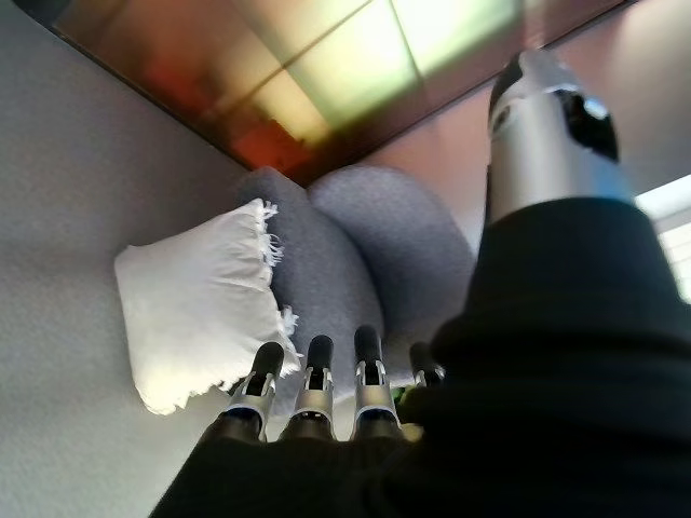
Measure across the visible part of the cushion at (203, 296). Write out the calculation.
Actual size ~ 34.7 cm
Edges: (193, 229), (218, 385)
Size in pixels = sqrt((218 - 193)**2 + (385 - 229)**2) = 158 px
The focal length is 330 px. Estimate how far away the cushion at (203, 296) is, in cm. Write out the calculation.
Depth = focal length * actual size / size in pixels = 330 * 34.7 / 158 = 72.5 cm
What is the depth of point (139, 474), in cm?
69.1
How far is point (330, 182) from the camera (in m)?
1.021
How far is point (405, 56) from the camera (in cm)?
129.8
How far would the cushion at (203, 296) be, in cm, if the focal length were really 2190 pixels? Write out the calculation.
Depth = focal length * actual size / size in pixels = 2190 * 34.7 / 158 = 481.0 cm
